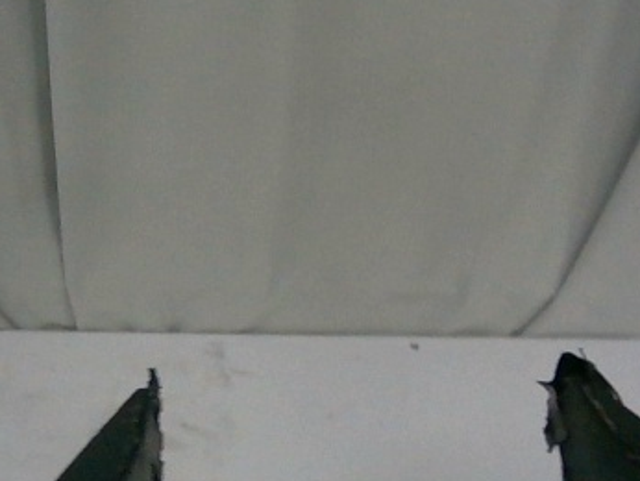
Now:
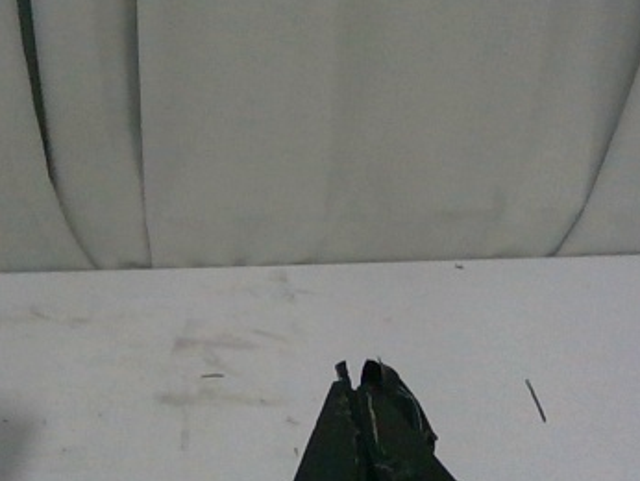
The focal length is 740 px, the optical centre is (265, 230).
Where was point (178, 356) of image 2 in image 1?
hidden
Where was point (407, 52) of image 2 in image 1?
[369, 132]
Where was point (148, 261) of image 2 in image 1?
[72, 324]
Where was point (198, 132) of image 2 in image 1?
[125, 204]
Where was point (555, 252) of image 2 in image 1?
[521, 332]
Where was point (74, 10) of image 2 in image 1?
out of view
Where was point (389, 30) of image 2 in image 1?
[349, 108]
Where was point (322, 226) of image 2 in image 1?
[266, 300]
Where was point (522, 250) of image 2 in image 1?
[484, 331]
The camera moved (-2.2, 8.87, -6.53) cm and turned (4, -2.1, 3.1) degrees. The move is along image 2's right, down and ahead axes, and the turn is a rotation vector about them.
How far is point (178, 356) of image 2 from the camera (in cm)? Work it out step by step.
Match in image 1: hidden, so can't triangulate
Depth ≈ 51.5 cm
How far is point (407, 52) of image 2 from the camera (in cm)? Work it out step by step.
Match in image 1: (369, 132)
Lens distortion: small
With the camera's turn undone = (369, 132) rotated by (-4, 2.1, -3.1) degrees = (392, 178)
Disparity in y = 178 - 52 = 126 px
Pixels from centre = 178 - 230 = -52 px
Depth = (focal length × move down - pixels from centre × move ahead) / disparity = (740 × 8.87 - (-52) × (-6.53)) / 126 = (6563.8 - 339.56) / 126 = 6224.24 / 126 = 49.4 cm
